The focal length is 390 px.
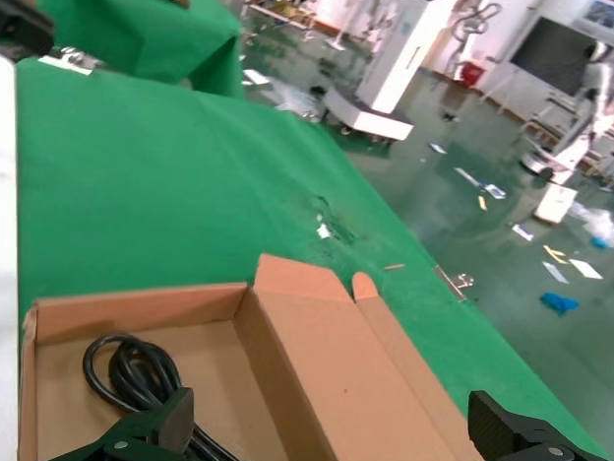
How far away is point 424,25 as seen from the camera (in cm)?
278.3

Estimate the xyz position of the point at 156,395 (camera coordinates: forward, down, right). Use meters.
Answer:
(0.300, 0.130, -0.118)

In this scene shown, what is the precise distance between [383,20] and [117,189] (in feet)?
20.493

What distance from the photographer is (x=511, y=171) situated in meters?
4.427

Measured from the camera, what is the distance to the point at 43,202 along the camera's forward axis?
1.358ft

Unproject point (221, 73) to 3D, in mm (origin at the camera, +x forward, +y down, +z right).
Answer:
(1301, -529, -287)

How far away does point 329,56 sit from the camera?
527.2 centimetres

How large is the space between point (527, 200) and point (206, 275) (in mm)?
4234

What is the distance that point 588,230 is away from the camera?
12.641 ft

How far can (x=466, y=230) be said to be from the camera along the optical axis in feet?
9.261

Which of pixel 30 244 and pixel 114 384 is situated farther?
pixel 30 244

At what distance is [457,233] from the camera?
270.6 centimetres

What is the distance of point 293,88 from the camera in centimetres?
361.6

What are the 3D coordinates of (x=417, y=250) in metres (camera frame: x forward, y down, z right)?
(0.682, 0.036, 0.196)

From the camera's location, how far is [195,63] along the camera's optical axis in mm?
1292

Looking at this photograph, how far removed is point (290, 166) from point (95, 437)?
536 mm

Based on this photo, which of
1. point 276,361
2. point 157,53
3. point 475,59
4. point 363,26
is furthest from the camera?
point 475,59

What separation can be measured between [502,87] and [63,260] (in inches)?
283.92

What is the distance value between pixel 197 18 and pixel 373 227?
3.131 feet

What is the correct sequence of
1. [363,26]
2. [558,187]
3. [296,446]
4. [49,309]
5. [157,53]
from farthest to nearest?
[363,26], [558,187], [157,53], [296,446], [49,309]

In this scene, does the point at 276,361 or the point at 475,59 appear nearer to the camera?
the point at 276,361

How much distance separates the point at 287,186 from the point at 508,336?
1.827 meters

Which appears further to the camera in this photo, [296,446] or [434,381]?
[434,381]
